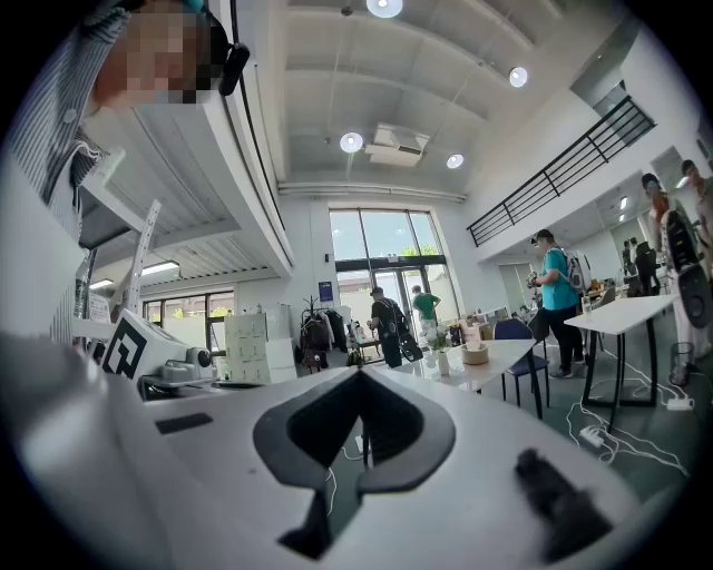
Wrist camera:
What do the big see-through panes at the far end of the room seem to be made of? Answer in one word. Glass
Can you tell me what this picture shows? It is a fisheye view of a bright, high-ceilinged workspace with several people standing around, white tables, and part of a gripper in the foreground.
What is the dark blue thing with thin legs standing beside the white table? It is a chair.
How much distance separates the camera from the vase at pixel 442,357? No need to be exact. Roughly 3 feet.
